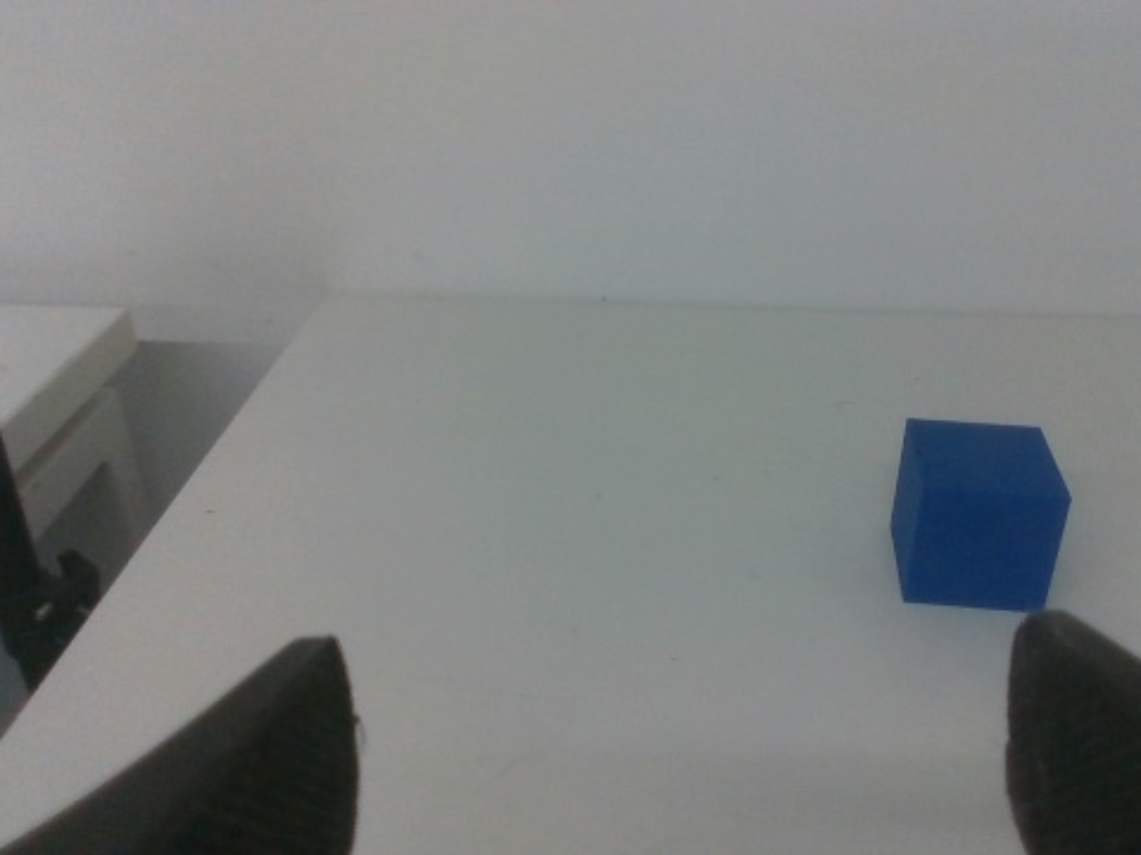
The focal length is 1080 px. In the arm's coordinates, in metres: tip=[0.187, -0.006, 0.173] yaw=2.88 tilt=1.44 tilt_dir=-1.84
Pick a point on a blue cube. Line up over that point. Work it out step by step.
Blue cube: pixel (978, 514)
Going straight down, the gripper lands: below the image
Gap right in the image ≈ 0.112 m
Gap up in the image ≈ 0.217 m
Image right, in the arm's axes = (cos(yaw), sin(yaw)) = (cos(2.88), sin(2.88)) = (-0.966, 0.259)
Image up, in the arm's axes = (-sin(yaw), cos(yaw)) = (-0.259, -0.966)
Move = gap right * image right + gap up * image up = 0.112 * (-0.966, 0.259) + 0.217 * (-0.259, -0.966) = (-0.164, -0.181) m
Target = tip + move = (0.187, -0.006) + (-0.164, -0.181) = (0.023, -0.187) m
Distance to move = sqrt((-0.164)^2 + (-0.181)^2) = 0.244 m
Lined up to begin with (within 0.02 m)? 0.244 >= 0.02, so no
